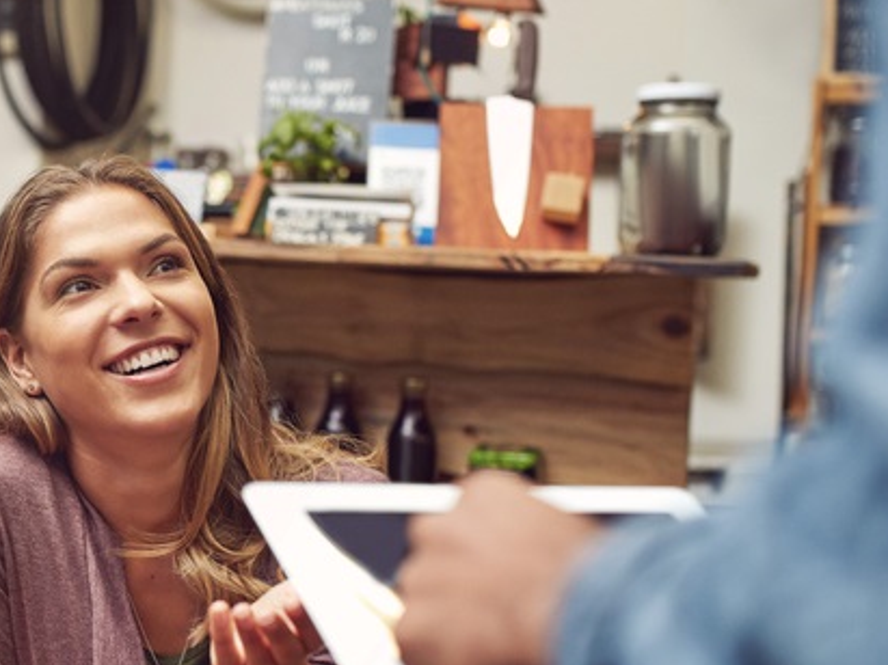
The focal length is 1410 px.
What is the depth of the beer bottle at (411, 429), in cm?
264.3
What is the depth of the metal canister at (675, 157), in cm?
240.6
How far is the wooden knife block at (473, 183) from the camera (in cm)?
247.9
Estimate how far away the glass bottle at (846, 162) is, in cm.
304.9
